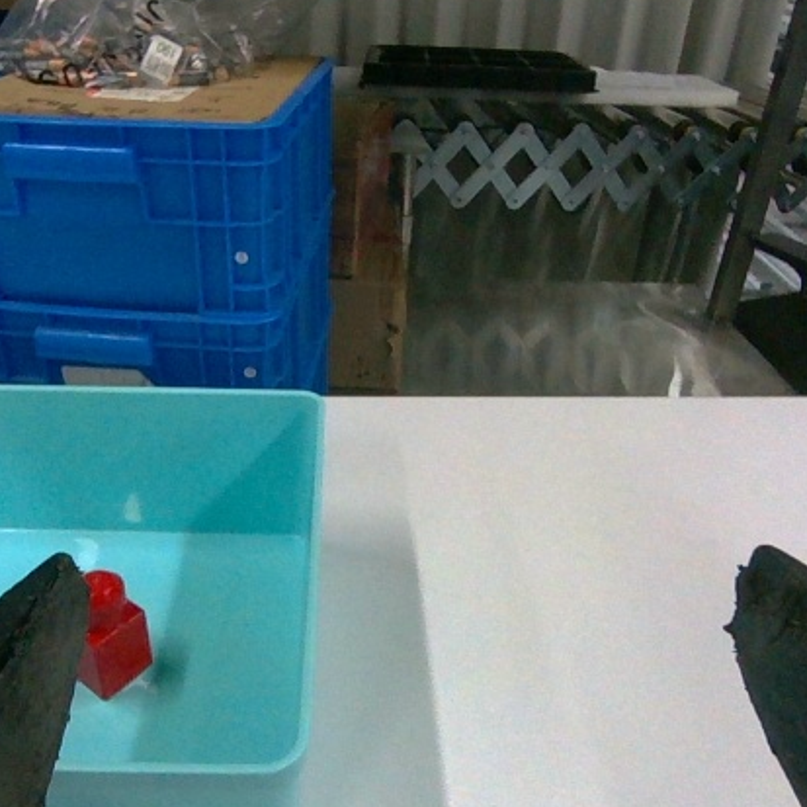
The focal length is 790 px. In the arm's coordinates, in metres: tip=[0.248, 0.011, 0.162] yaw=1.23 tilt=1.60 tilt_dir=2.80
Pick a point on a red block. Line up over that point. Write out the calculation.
Red block: pixel (118, 639)
Where the gripper would land: below the image
Gap right in the image ≈ -0.110 m
Gap up in the image ≈ 0.192 m
Image right, in the arm's axes = (cos(yaw), sin(yaw)) = (cos(1.23), sin(1.23)) = (0.334, 0.942)
Image up, in the arm's axes = (-sin(yaw), cos(yaw)) = (-0.942, 0.334)
Move = gap right × image right + gap up × image up = -0.110 × (0.334, 0.942) + 0.192 × (-0.942, 0.334) = (-0.218, -0.039) m
Goal = tip + move = (0.248, 0.011) + (-0.218, -0.039) = (0.030, -0.028) m
Length of the move = √((-0.218)² + (-0.039)²) = 0.221 m
Lined up before the move (within 0.02 m)? 0.221 ≥ 0.02, so no
